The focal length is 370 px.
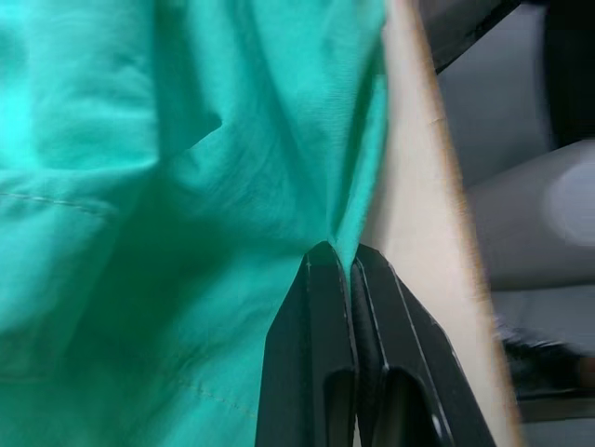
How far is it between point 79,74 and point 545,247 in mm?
274

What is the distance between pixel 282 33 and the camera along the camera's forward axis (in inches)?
3.82

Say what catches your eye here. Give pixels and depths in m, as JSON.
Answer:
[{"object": "cloth", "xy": [232, 140], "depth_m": 0.089}]

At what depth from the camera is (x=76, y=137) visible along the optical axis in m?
0.073

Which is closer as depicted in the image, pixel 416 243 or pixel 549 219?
pixel 416 243

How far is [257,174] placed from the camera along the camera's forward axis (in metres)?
0.093

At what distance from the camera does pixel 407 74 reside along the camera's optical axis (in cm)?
10.9

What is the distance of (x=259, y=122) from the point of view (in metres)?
0.094

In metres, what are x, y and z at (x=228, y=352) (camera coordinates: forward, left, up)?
(0.090, 0.017, -0.032)

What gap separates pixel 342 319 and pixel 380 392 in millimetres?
13

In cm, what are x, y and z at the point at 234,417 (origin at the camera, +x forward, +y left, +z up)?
(8.6, 1.5, -4.6)

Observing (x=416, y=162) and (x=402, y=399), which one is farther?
(x=416, y=162)

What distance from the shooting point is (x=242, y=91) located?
9.4 cm

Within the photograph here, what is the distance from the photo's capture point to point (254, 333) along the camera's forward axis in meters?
0.090

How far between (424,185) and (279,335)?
0.065m

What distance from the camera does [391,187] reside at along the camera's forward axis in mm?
107

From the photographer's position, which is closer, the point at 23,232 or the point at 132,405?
the point at 23,232
